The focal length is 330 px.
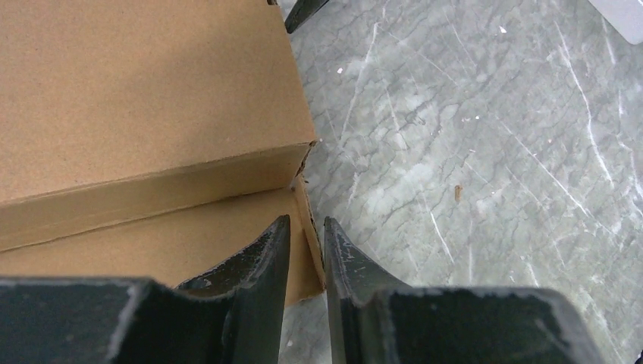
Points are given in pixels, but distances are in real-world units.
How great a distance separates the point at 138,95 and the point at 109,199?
0.039 m

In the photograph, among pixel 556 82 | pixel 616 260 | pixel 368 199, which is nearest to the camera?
pixel 368 199

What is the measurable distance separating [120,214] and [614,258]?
0.290 metres

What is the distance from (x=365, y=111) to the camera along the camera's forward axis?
0.656 feet

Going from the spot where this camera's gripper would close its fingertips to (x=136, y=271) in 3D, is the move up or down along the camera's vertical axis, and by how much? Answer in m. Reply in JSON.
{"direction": "down", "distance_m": 0.024}

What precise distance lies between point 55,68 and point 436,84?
19.8cm

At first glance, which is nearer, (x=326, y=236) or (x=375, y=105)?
(x=326, y=236)

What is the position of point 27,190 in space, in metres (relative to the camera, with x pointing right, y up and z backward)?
(-0.091, -0.002, -0.100)

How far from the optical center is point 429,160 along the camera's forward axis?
20.1cm

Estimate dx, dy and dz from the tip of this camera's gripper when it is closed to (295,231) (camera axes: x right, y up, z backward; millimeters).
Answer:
(-7, -7, -22)

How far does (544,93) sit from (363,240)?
0.575 feet

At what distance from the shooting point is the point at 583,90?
241 millimetres

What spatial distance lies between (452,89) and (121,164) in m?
0.197

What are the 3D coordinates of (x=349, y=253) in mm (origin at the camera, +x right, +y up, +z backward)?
(9, -21, -98)

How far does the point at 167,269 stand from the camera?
6.20 inches

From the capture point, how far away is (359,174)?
0.189 m

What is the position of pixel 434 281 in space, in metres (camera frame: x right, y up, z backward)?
(0.064, -0.055, -0.183)

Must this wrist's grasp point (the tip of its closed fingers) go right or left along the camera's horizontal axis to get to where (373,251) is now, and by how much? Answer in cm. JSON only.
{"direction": "right", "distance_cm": 3.5}

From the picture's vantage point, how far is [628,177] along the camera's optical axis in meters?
0.230

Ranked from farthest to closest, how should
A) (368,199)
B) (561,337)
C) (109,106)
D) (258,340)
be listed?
(368,199) > (109,106) > (258,340) > (561,337)

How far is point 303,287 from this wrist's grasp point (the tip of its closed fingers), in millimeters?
38

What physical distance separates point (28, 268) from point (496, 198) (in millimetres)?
250

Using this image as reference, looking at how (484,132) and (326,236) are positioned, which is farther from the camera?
(484,132)

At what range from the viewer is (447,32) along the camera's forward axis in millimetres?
228

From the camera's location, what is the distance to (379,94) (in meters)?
0.205

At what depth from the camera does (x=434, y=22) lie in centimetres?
22.8
